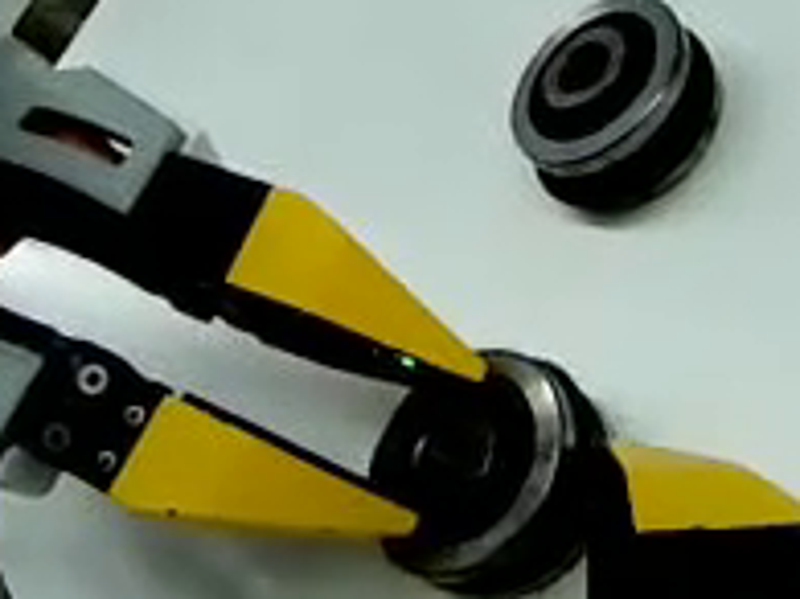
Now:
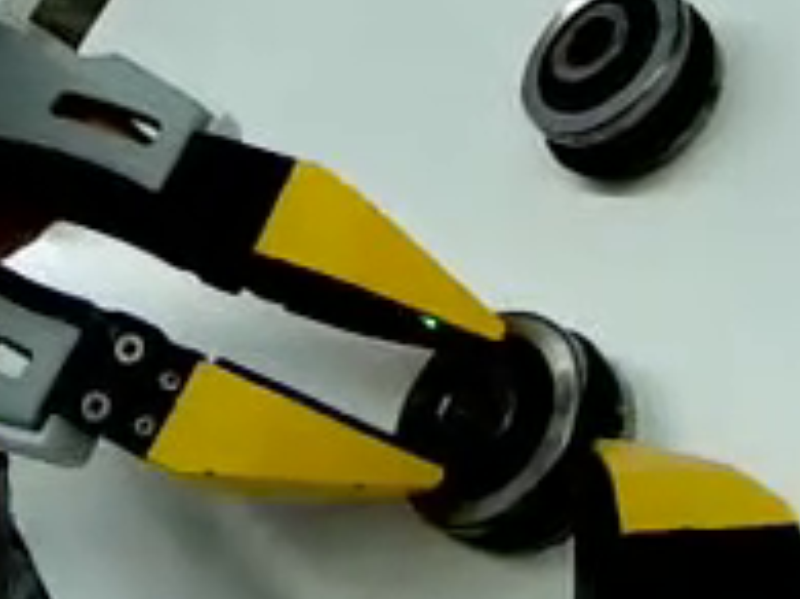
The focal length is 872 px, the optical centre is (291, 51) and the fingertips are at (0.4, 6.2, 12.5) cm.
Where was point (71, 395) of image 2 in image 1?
[32, 426]
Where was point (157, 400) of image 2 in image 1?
[121, 434]
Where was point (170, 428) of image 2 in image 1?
[133, 464]
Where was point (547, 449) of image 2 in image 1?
[528, 495]
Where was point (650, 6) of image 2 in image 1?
[647, 30]
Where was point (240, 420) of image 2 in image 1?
[205, 458]
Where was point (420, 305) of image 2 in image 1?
[397, 343]
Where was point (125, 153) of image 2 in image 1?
[94, 173]
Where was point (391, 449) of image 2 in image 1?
[363, 493]
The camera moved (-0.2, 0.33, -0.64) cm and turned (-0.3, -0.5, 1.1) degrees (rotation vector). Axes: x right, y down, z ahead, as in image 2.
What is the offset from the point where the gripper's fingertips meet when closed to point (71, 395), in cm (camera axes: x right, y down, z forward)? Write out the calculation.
Same point in image 1: (32, 426)
Lens distortion: too large to triangulate
Depth by eye: about 14.2 cm
Right of the camera: about -3.9 cm
Down from the camera: about 6.1 cm
Offset = (right, down, depth) - fingertips = (-3.9, 6.1, 14.2) - (0.4, 6.2, 12.5) = (-4.3, -0.1, 1.7) cm
Between the fingers? no
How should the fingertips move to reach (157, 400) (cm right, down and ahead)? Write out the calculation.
Same point in image 1: (121, 434)
Lens distortion: too large to triangulate
Depth by eye: about 14.0 cm
Right of the camera: about -2.3 cm
Down from the camera: about 6.0 cm
Offset = (right, down, depth) - fingertips = (-2.3, 6.0, 14.0) - (0.4, 6.2, 12.5) = (-2.7, -0.2, 1.5) cm
Between the fingers? maybe
